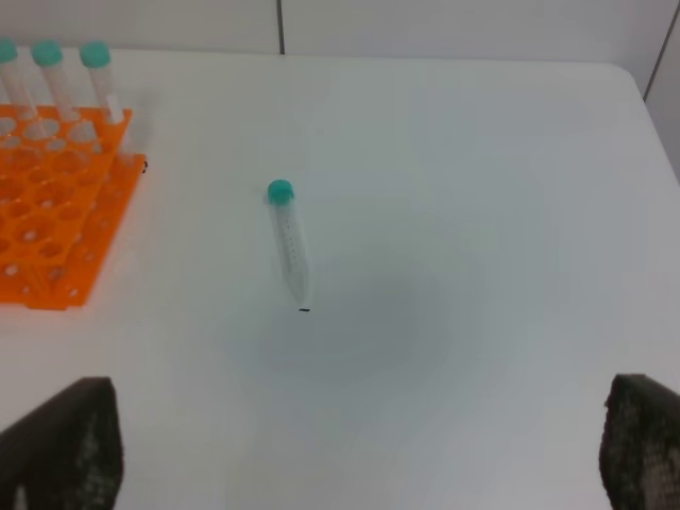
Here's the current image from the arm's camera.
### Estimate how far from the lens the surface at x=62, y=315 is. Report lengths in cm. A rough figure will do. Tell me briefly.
It's about 46 centimetres away.

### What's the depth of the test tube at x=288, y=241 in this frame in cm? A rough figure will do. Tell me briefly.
I'd say 51 centimetres.

